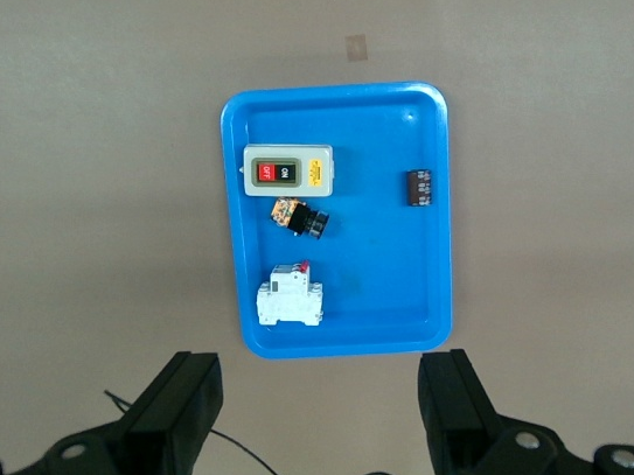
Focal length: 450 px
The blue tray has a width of 264 millimeters.
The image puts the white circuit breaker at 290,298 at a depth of 552 millimeters.
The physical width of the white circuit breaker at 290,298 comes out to 78 millimeters.
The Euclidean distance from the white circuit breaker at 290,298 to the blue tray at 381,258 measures 125 millimeters.
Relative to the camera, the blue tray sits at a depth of 581 millimeters.
